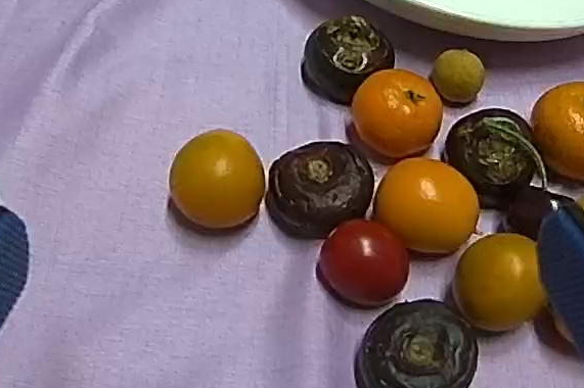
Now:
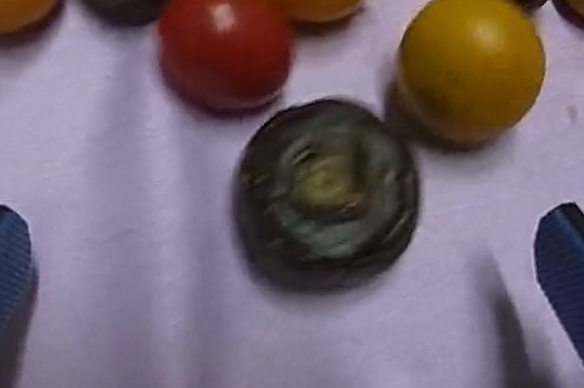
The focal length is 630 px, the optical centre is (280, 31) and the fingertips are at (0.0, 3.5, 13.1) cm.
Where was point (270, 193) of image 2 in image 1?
[383, 354]
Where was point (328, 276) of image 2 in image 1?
out of view
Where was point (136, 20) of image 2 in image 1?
[307, 236]
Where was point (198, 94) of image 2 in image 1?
[345, 293]
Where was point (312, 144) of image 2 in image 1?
[413, 327]
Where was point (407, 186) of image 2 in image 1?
[469, 358]
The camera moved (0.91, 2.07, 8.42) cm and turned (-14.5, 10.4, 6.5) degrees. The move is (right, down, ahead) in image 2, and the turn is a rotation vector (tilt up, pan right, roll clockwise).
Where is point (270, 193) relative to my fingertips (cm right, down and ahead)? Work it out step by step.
Same point in image 1: (383, 354)
Lens distortion: too large to triangulate
Estimated depth: about 12.3 cm
Right of the camera = (x - centre x) * depth / focal length = (270 - 280) * 12.3 / 630 = -0.2 cm
Down from the camera = (y - centre y) * depth / focal length = (193 - 31) * 12.3 / 630 = 3.2 cm
Offset = (right, down, depth) - fingertips = (-0.2, 3.2, 12.3) - (0.0, 3.5, 13.1) = (-0.2, -0.3, -0.8) cm
Is that point where the fingertips would close? yes
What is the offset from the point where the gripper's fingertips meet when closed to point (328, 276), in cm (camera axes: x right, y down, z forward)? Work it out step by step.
Same point in image 1: out of view, so can't triangulate
Estimated depth: about 11.8 cm
Right of the camera: about 1.0 cm
Down from the camera: about 4.9 cm
Offset = (right, down, depth) - fingertips = (1.0, 4.9, 11.8) - (0.0, 3.5, 13.1) = (1.0, 1.4, -1.3) cm
Is that point where the fingertips would close? yes
